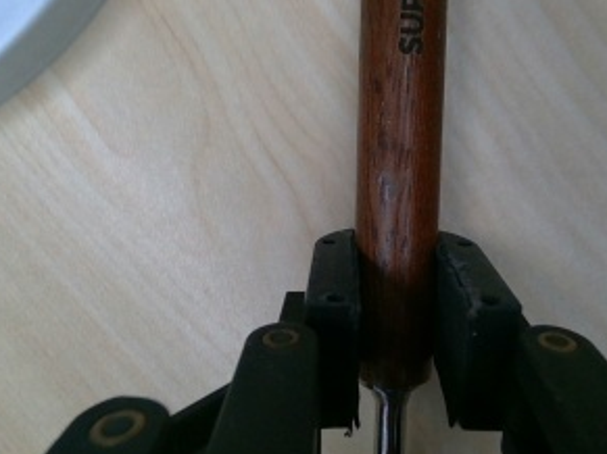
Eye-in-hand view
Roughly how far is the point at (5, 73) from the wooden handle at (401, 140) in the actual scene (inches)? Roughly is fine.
~4in
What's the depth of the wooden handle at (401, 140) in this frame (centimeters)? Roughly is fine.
~8cm
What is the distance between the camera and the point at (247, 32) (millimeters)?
~112mm
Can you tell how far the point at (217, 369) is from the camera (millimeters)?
~119mm
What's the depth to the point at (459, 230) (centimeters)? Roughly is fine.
~11cm
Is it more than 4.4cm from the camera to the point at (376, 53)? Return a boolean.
true
